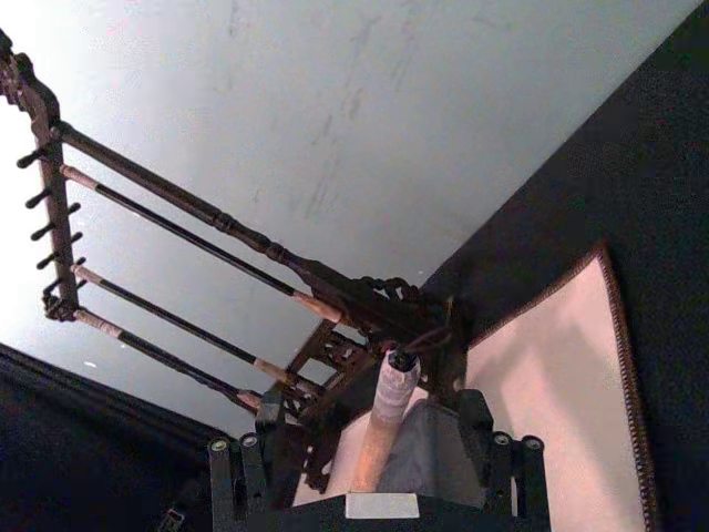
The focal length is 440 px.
What depth would a depth sensor at the camera report for the spot at pixel <194, 358>? Tell me briefly. 843 mm or so.
Check if the spot at pixel <404, 481> is closer to camera than the spot at pixel <649, 416>. No
Kindly provide the distance between the spot at pixel <458, 452> and the spot at pixel <459, 477>. Tell me briefly. About 15 mm.
The spot at pixel <523, 459> — depth? Tell me briefly. 133 mm, roughly.
At what distance from the camera does the spot at pixel <458, 452> appear? Tell me briefly. About 223 mm from the camera.
At what distance from the camera does the spot at pixel <459, 477> appear? Tell me briefly. Roughly 209 mm from the viewpoint.
How far into the scene is the spot at pixel <163, 402>, counting from the camera? Tell me briefly. Roughly 1060 mm.
